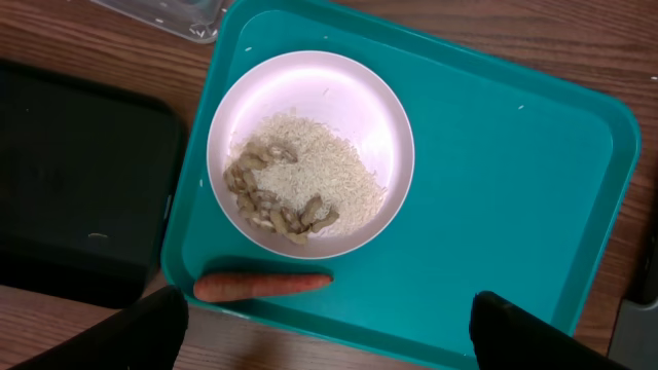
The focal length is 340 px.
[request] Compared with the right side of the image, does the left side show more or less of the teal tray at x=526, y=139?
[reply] less
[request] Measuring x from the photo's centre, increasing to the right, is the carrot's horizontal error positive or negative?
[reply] negative
